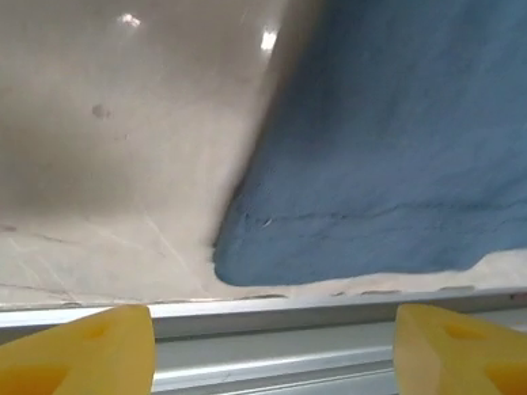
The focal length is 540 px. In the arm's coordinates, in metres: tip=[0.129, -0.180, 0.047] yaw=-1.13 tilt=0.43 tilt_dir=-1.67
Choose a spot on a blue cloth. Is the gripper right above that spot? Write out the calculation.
Blue cloth: at (516, 14)
Spot straight below the gripper: (215, 202)
Error right in the picture ≈ 0.068 m
Error up in the picture ≈ 0.034 m
Picture right, in the arm's axes = (cos(yaw), sin(yaw)) = (cos(-1.13), sin(-1.13)) = (0.427, -0.904)
Picture up, in the arm's axes = (-sin(yaw), cos(yaw)) = (0.904, 0.427)
Move = error right · picture right + error up · picture up = 0.068 · (0.427, -0.904) + 0.034 · (0.904, 0.427) = (0.060, -0.047) m
New position = tip + move = (0.129, -0.180) + (0.060, -0.047) = (0.189, -0.227) m
Distance to move = √(0.060² + (-0.047)²) = 0.076 m
Lined up (within 0.02 m)? 0.076 ≥ 0.02, so no
